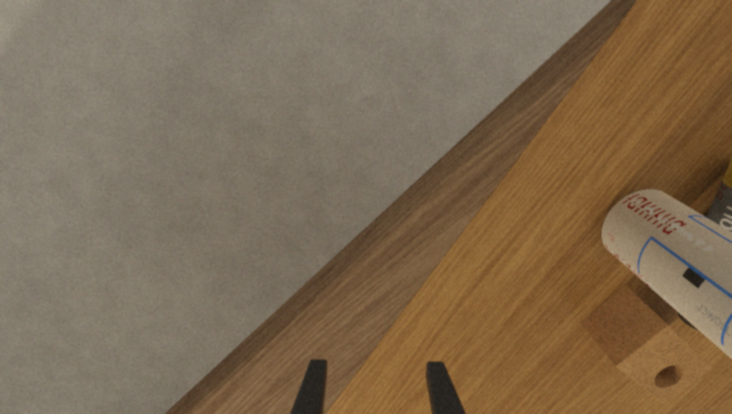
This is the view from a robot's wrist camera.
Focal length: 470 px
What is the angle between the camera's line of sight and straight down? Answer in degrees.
Roughly 27°
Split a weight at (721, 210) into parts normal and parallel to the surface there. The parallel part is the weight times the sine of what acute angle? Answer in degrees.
Roughly 84°
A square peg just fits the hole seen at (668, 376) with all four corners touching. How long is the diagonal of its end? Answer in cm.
Roughly 2.2 cm
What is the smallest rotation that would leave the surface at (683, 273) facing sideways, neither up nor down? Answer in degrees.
Roughly 0°
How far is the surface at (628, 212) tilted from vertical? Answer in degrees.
Roughly 0°
